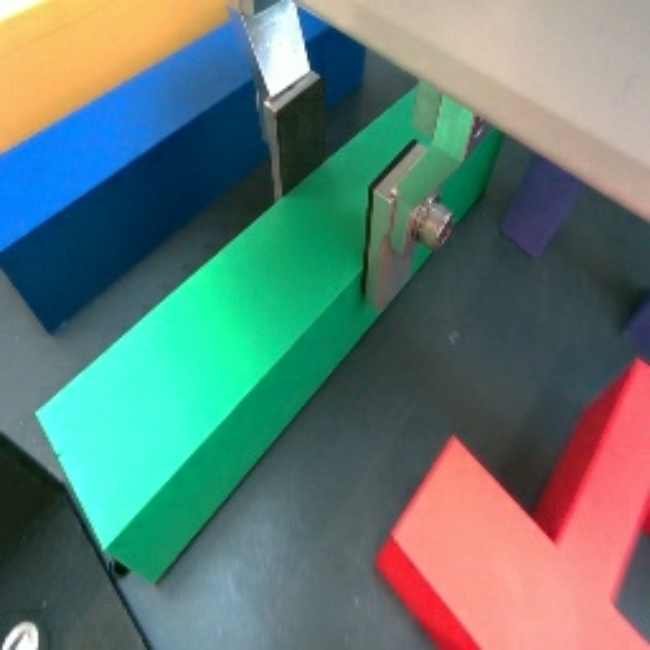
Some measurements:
Tell me the distance from the camera to the point at [87, 562]. (in metres)

0.120

Find the real distance, not the image one, between the point at [138, 95] and the point at [112, 257]. (in metres)

0.054

What's the range from the camera to the point at [387, 501]? (in metres)

0.137

How far into the scene is the point at [374, 407], counting from the camera? (in metres)

0.152

Tell which is farther away: the point at [138, 95] or the point at [389, 448].

point at [138, 95]

Guess how far the point at [112, 257] is from the lens. (in metres)

0.165

Compute the depth of the point at [123, 156] in camera coordinates. (in metres)

0.152

